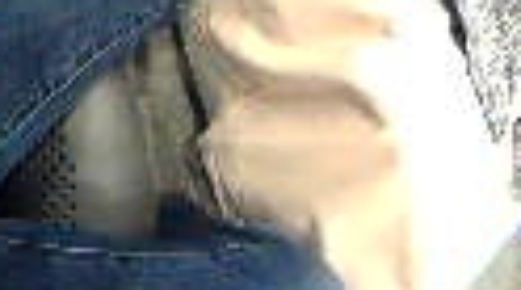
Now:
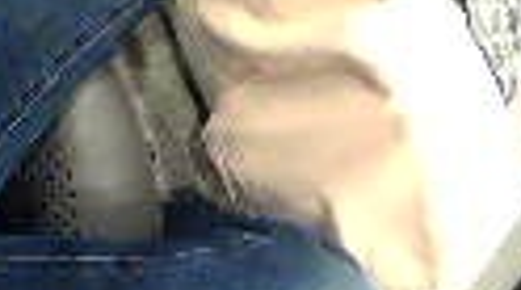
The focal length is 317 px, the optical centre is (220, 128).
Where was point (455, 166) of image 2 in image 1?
[440, 197]
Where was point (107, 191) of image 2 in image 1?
[106, 187]
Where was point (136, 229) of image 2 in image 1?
[131, 226]
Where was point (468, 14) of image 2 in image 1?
[467, 56]
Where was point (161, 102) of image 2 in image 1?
[162, 107]
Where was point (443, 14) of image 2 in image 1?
[443, 54]
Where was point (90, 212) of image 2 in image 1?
[88, 206]
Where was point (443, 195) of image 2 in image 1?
[426, 223]
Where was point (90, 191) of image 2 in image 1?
[90, 185]
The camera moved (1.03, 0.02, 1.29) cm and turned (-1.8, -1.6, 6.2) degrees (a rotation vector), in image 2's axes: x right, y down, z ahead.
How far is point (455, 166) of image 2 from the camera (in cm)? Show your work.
Match in image 1: (440, 197)
Lens distortion: too large to triangulate
Depth by eye ~ 23.2 cm
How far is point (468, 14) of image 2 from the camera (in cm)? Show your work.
Match in image 1: (467, 56)
Lens distortion: too large to triangulate
Depth by eye ~ 24.3 cm
